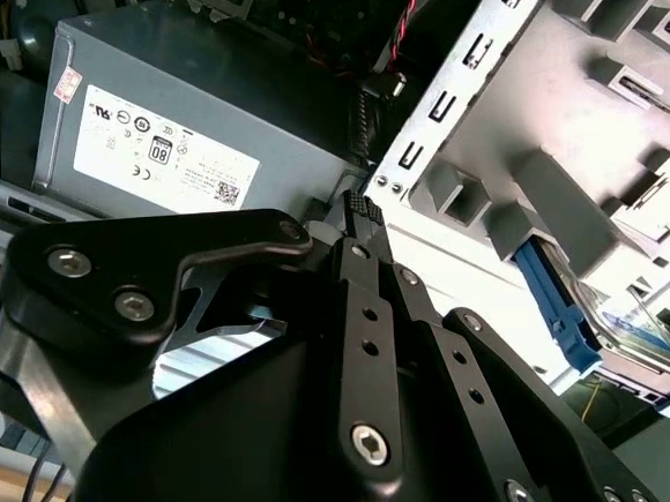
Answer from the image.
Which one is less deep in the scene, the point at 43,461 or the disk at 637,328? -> the disk at 637,328
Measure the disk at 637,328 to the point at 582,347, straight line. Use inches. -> 2.8in
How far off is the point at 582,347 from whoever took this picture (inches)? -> 10.3in
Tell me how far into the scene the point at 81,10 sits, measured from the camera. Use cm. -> 30.4cm
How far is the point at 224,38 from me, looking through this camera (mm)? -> 261mm
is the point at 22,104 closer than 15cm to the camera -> no
